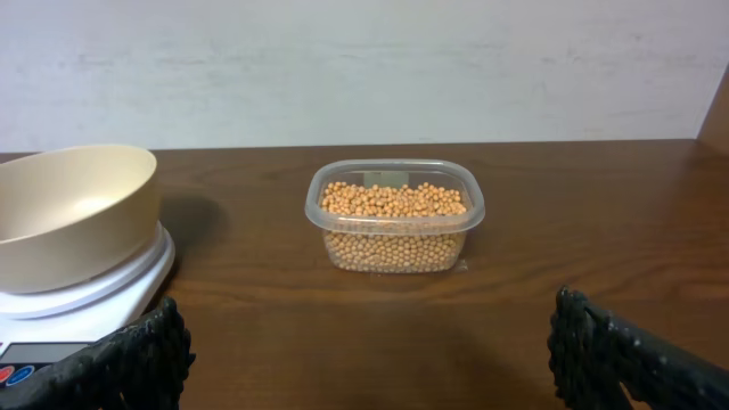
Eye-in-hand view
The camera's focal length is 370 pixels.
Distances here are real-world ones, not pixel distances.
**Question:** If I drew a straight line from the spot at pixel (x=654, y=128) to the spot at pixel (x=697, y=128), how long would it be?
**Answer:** Approx. 2.9 inches.

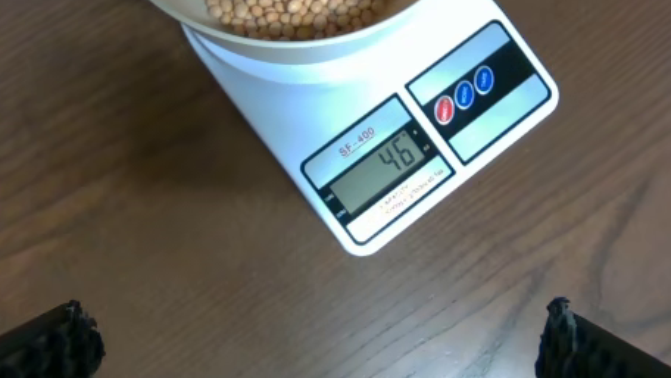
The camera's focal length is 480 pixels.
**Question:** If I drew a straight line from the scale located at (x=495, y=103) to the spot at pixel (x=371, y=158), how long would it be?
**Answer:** Approx. 3.0 inches.

